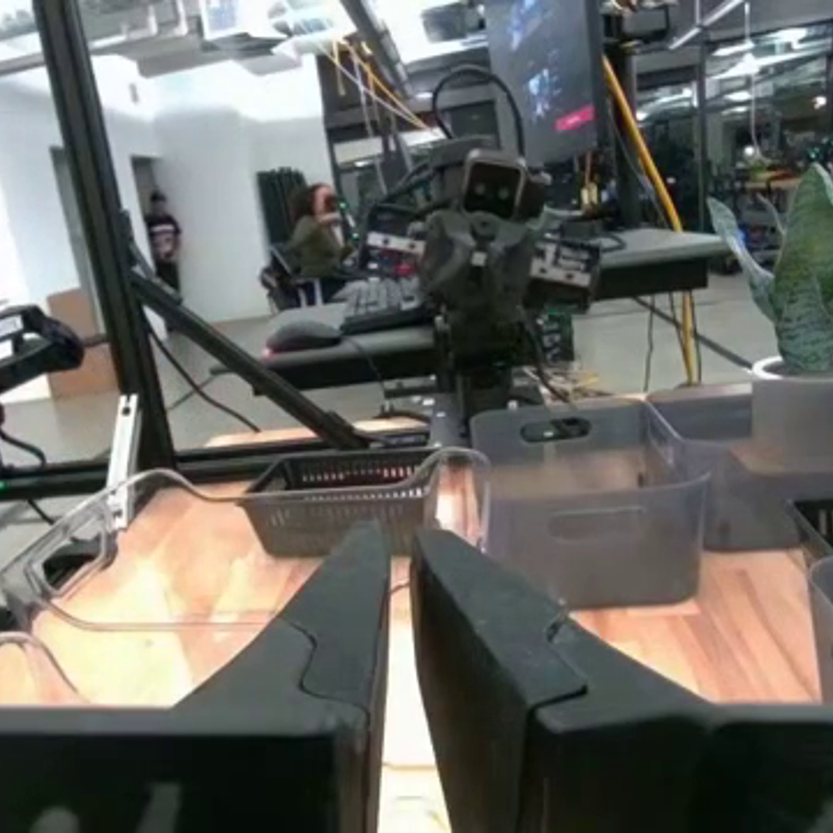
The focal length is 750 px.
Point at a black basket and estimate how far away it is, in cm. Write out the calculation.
Position in the image: (301, 521)
Opposite edges: (244, 508), (429, 499)
Apparent size = sqrt((429 - 244)^2 + (508 - 499)^2) = 185 px
Actual size ≈ 15.3 cm
Depth = focal length * actual size / apparent size = 750 * 15.3 / 185 = 62.0 cm
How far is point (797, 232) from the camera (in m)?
0.587
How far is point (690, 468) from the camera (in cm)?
48.4
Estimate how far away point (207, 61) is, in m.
4.323
